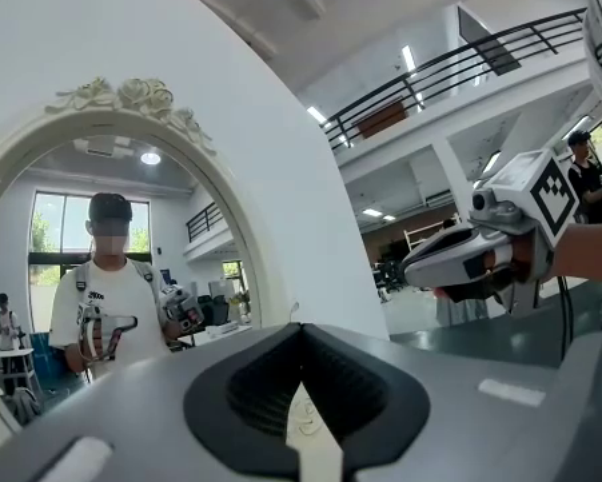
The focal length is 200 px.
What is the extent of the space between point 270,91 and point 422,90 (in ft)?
9.888

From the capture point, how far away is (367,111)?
2.725m

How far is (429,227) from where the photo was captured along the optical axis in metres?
5.055

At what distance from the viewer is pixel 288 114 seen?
79.7cm

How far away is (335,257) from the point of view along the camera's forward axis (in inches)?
28.34

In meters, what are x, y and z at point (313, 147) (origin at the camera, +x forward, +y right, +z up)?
(0.909, 0.059, 0.449)

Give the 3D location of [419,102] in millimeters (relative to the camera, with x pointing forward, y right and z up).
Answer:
(2233, 1681, 1930)

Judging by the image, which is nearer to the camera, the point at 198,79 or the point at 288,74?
the point at 198,79

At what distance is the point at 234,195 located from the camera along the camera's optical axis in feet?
1.262

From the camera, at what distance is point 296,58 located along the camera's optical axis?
10.124 ft

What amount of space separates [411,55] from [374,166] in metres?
3.019

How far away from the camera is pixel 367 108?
262.2cm

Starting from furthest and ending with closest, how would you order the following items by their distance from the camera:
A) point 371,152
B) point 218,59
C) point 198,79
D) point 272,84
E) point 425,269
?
point 371,152, point 272,84, point 218,59, point 198,79, point 425,269

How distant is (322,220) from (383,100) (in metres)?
2.988

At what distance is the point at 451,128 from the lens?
6.420 ft

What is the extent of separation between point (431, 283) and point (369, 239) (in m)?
5.760

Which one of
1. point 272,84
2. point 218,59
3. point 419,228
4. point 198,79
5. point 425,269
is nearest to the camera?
point 425,269

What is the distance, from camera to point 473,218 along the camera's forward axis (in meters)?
0.175

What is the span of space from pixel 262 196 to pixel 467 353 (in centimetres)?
228.4

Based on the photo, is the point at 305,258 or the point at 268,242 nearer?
the point at 268,242

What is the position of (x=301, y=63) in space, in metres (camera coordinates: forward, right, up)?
(3.173, 0.011, 3.513)

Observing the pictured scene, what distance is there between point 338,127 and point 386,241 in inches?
145.03

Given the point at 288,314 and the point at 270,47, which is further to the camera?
the point at 270,47
